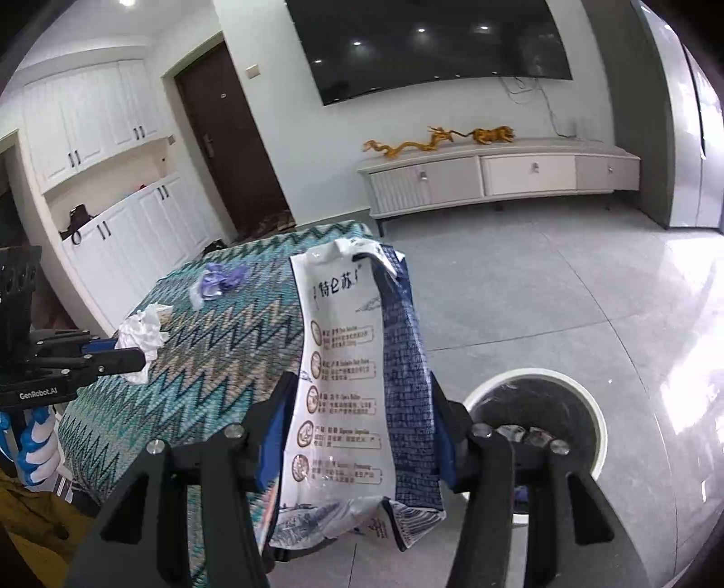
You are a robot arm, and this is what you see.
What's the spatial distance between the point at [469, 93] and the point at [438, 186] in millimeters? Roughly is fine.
645 millimetres
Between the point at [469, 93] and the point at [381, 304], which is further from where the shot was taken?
the point at [469, 93]
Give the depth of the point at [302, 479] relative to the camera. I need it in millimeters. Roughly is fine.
89 millimetres
